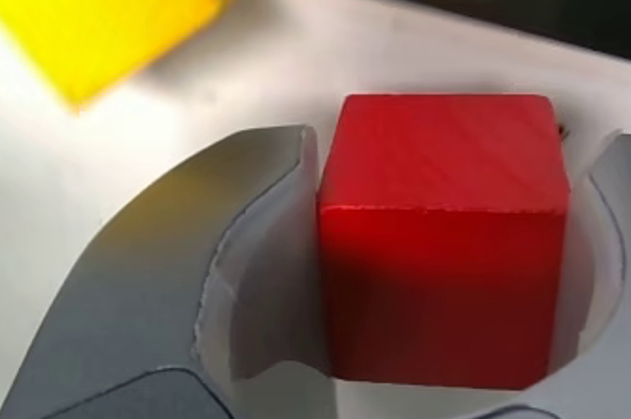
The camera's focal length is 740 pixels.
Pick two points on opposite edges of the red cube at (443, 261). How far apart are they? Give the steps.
Physical span ≈ 5.5 cm
Opposite edges: (443, 95), (443, 385)
Span in pixels = 385 - 95 = 290 px
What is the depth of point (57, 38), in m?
0.143
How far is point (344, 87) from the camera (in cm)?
18.4
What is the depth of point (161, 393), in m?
0.074
